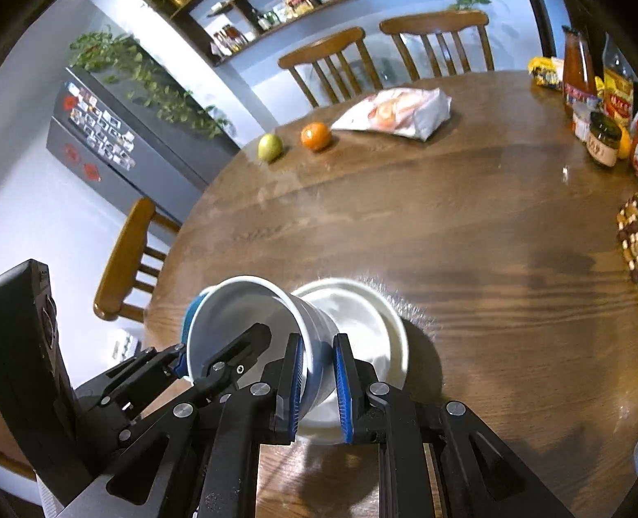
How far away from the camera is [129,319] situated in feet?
1.647

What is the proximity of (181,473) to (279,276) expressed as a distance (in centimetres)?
31.1

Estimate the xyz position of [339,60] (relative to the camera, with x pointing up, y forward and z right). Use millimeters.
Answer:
(950, 933, 101)

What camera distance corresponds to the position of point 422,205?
0.293 meters

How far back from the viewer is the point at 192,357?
4.95 inches

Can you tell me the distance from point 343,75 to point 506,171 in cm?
112.3

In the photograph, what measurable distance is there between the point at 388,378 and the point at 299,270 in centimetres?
20.4

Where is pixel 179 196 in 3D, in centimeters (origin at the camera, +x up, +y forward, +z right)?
(38.3, 131.9, -82.8)

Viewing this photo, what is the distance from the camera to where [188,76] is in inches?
40.04

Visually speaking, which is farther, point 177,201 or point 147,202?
point 177,201

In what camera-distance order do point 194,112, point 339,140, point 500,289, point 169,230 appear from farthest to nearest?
point 194,112 > point 169,230 > point 339,140 > point 500,289

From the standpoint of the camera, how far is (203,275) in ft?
1.485

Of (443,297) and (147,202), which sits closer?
(443,297)

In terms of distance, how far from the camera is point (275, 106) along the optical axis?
1.381m

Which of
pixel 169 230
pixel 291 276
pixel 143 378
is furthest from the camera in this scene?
pixel 169 230

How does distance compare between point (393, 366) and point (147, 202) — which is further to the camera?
point (147, 202)

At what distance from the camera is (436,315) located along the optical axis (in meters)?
0.220

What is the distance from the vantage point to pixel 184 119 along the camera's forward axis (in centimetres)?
110.8

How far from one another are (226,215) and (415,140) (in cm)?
41.2

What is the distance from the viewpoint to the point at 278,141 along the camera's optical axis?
1.719ft

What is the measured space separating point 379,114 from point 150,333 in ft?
2.103

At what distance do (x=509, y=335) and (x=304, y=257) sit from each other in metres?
0.267

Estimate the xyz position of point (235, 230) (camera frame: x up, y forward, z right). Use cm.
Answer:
(5.6, 47.2, -16.1)
